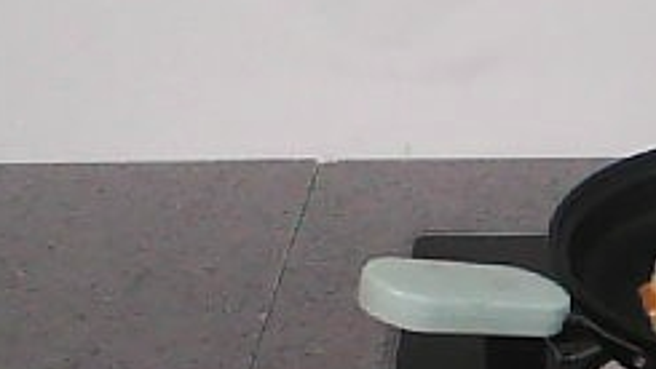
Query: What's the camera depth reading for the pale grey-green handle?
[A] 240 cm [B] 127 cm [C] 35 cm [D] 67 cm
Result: C
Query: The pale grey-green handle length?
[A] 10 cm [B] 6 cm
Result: B
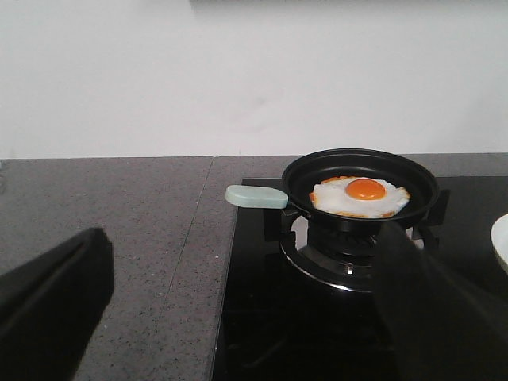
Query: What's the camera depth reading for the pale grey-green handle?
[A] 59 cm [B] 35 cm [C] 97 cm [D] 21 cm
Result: B
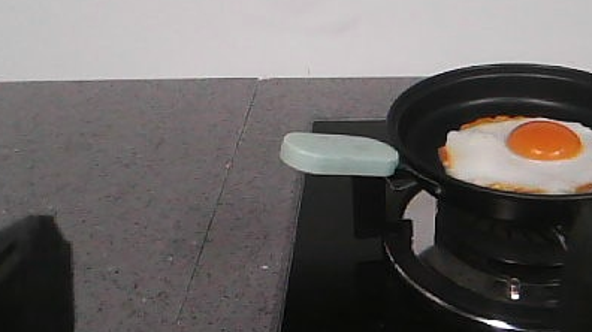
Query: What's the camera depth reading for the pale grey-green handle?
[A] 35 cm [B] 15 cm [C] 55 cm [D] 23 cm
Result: A
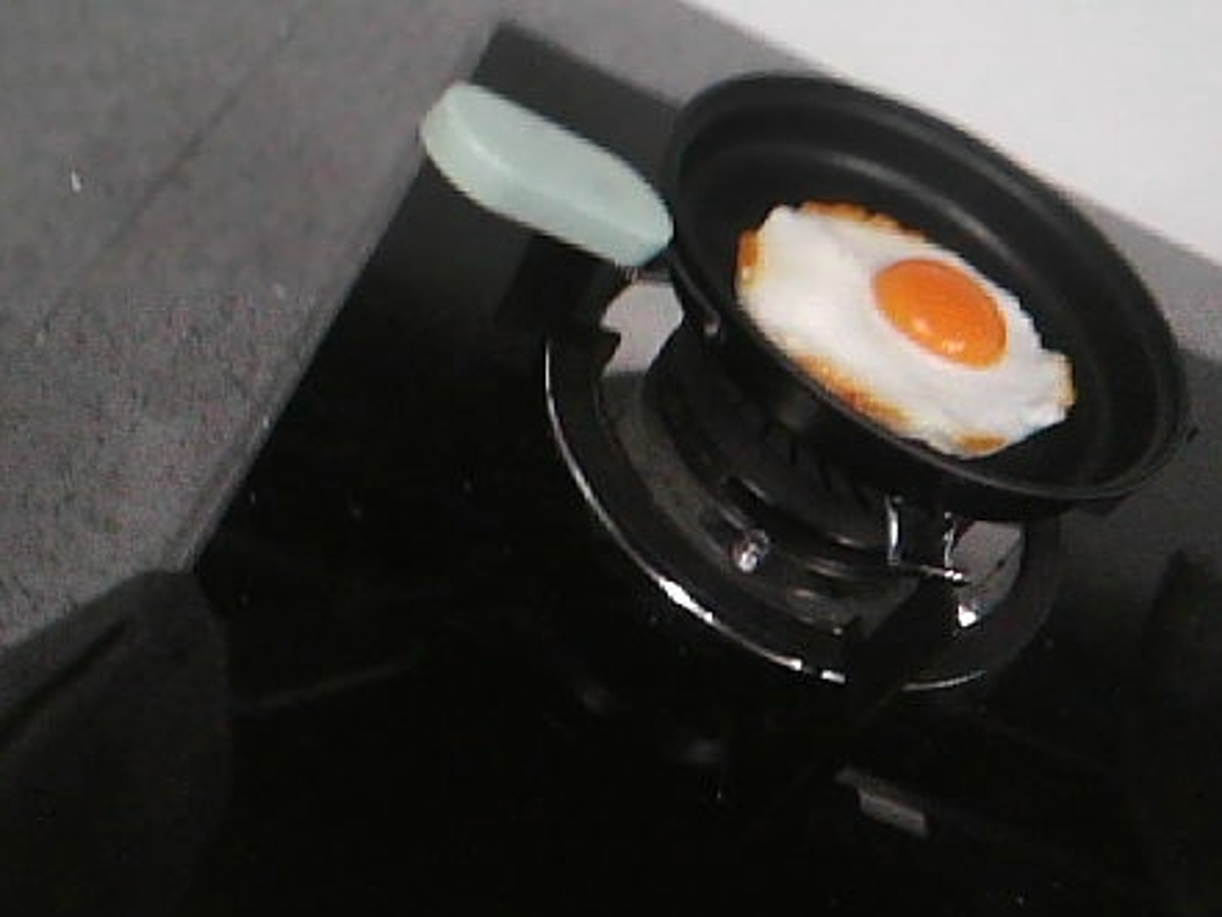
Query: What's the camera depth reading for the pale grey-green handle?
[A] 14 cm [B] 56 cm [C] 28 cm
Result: C
